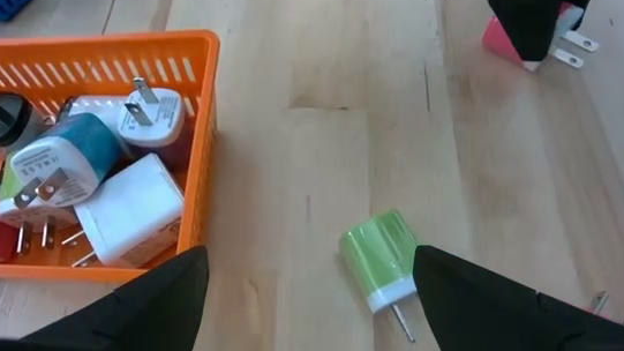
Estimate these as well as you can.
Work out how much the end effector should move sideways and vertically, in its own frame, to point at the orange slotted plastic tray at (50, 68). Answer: left: 5.0 inches; up: 2.0 inches
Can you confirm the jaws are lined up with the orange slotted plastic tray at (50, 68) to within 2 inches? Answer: no
